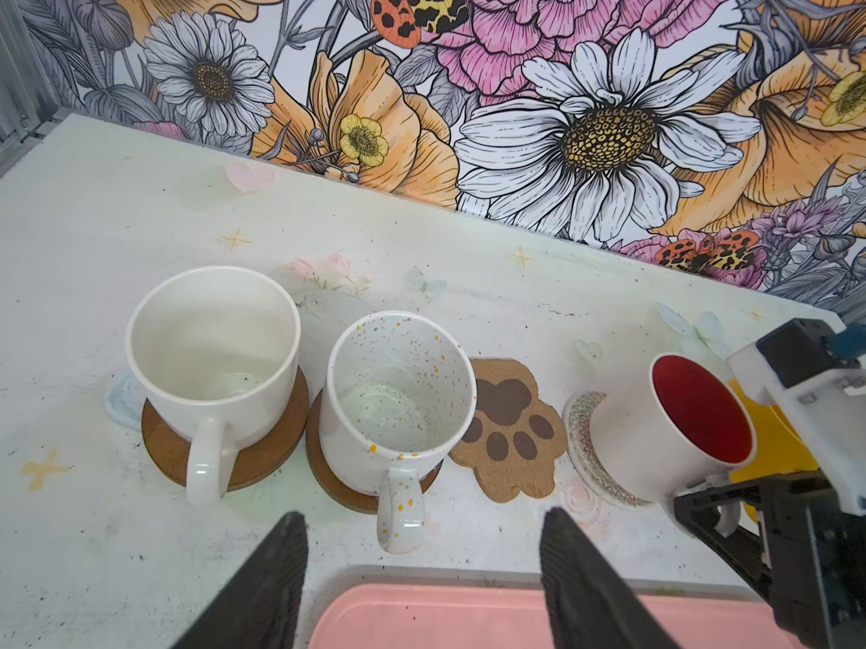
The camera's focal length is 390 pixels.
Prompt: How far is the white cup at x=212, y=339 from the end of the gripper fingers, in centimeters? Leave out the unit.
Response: 21.3

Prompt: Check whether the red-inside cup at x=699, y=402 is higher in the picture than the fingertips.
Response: yes

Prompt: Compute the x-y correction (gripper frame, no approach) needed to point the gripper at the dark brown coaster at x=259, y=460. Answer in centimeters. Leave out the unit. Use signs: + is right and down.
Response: (-11.2, 11.9)

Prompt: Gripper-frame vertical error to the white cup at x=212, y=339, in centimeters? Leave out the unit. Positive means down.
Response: 4.2

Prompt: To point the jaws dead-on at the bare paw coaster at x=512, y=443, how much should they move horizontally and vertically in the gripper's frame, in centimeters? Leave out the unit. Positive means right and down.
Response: (7.7, 15.9)

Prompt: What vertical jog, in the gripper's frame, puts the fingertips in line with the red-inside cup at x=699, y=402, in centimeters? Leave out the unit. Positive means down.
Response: 12.1

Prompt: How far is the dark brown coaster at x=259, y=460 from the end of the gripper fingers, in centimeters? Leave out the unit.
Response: 21.4

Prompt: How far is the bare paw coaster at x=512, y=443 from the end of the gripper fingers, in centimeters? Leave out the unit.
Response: 26.1

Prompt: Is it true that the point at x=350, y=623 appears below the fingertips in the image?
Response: yes

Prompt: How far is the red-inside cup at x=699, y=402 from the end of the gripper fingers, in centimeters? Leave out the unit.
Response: 32.5

